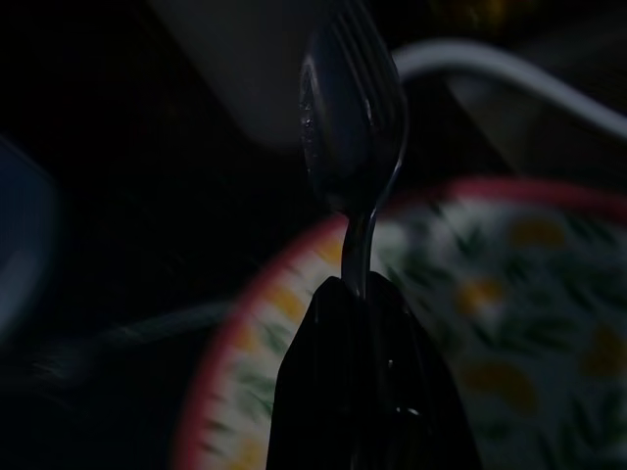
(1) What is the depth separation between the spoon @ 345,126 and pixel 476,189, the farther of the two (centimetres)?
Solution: around 6.7 centimeters
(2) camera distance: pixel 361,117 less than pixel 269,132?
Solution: yes
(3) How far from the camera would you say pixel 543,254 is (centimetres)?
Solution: around 15.7 centimeters
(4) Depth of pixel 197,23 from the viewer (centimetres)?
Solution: around 19.5 centimeters
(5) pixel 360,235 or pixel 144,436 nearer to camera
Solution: pixel 360,235
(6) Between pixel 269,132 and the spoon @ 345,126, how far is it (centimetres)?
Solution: around 15.0 centimeters
